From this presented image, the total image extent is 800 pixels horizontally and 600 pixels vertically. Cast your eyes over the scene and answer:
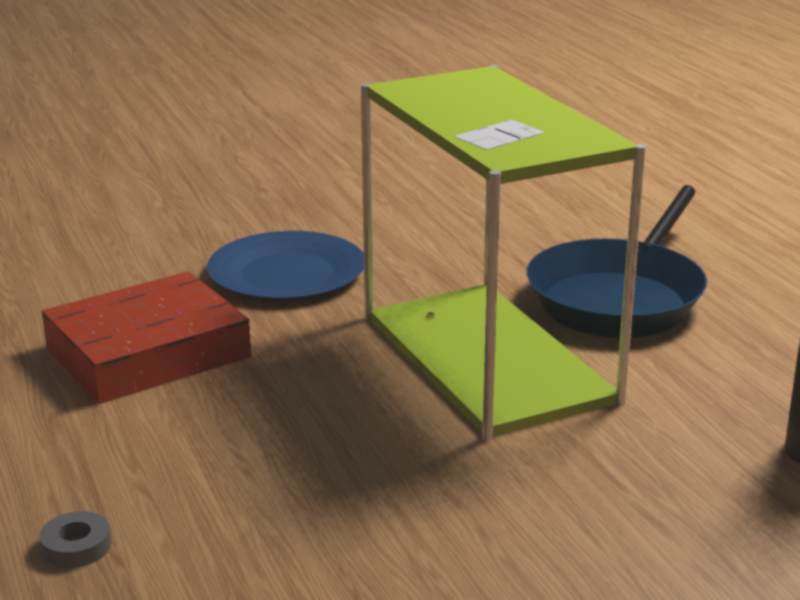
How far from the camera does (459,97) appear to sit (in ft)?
5.38

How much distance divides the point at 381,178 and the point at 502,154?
831 mm

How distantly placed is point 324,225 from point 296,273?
0.599 feet

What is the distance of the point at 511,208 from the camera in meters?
2.17

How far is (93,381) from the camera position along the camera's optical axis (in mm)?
1627

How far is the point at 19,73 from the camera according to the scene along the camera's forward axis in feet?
9.23

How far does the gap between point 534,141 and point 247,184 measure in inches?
33.75

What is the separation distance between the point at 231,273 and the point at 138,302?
0.21 meters

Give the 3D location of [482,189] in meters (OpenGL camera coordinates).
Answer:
(0.134, 0.179, -2.238)

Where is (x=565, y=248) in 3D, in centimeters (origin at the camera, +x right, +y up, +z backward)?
(23.2, 7.2, -193.4)

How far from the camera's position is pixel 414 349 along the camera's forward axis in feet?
5.65

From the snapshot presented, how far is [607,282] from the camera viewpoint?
1.92 metres

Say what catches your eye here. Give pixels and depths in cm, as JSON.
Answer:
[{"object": "pan", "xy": [602, 278], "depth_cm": 192.7}, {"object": "box", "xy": [146, 335], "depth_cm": 166.9}]

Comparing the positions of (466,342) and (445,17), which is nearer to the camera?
(466,342)

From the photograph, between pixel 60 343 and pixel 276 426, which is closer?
pixel 276 426

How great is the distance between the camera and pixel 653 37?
3.04 metres

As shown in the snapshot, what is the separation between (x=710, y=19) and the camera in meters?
3.17

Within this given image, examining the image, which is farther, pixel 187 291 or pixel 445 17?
pixel 445 17
